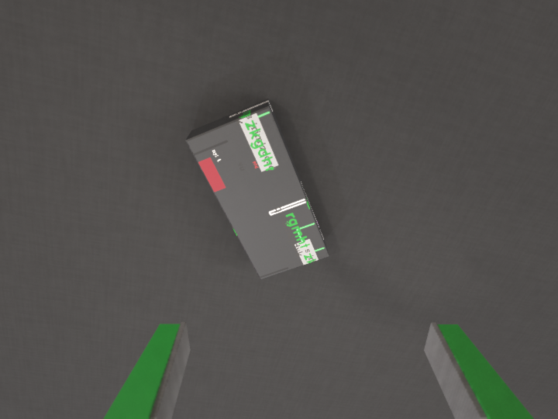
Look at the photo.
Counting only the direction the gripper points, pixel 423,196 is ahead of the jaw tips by 12.7 centimeters.
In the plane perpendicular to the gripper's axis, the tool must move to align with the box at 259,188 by 2.1 centimeters to the left and 0.8 centimeters up.
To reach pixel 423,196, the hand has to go right.
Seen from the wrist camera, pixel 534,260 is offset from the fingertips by 17.8 centimeters to the right.
